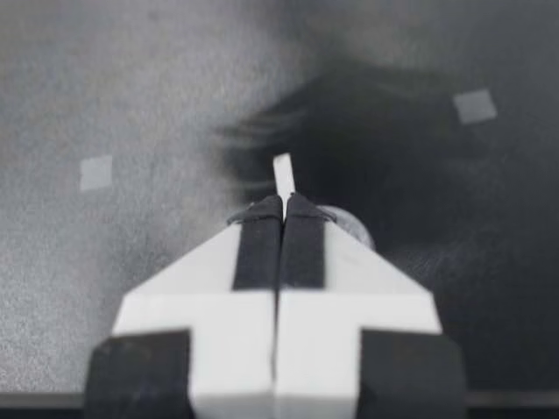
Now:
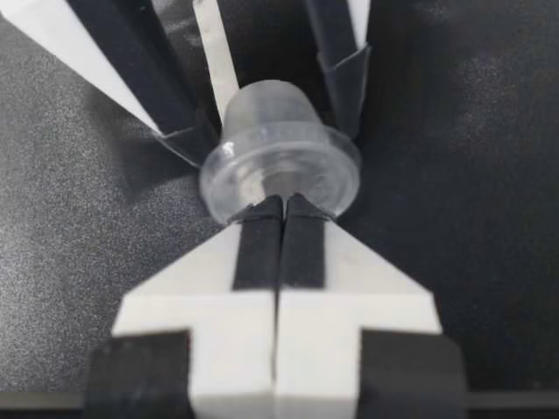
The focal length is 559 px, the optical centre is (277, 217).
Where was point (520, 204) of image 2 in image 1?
[479, 330]
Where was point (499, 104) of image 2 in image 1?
[472, 262]
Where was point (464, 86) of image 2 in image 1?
[450, 246]
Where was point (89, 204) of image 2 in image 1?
hidden
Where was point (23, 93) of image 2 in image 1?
[142, 199]
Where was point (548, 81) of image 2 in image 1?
[505, 251]
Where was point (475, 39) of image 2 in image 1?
[460, 217]
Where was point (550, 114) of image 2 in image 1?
[504, 273]
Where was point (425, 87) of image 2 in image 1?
[424, 242]
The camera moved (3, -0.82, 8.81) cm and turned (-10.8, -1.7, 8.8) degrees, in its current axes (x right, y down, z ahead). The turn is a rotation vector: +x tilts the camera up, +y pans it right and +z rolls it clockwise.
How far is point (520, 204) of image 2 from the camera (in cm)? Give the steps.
Same point in image 1: (479, 330)
Lens distortion: small
With the camera's turn undone = (479, 330) rotated by (10.8, 1.7, -8.8) degrees = (502, 191)
Shift in x = 502 - 520 = -18 px
Pixels from centre = 502 - 277 = 225 px
Depth = (focal length · move right - pixels from centre · move ahead) / shift = (559 · 3 - 225 · 8.81) / (-18) = (1677 - 1982.25) / (-18) = -305.25 / (-18) = 17.0 cm
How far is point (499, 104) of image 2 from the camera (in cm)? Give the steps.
Same point in image 1: (472, 262)
Lens distortion: small
With the camera's turn undone = (472, 262) rotated by (10.8, 1.7, -8.8) degrees = (489, 124)
Shift in y = 124 - 104 = 20 px
Pixels from centre = 124 - 217 = -93 px
Depth = (focal length · move down - pixels from centre · move ahead) / shift = (559 · (-0.82) - (-93) · 8.81) / 20 = (-458.38 - (-819.33)) / 20 = 360.95 / 20 = 18.0 cm
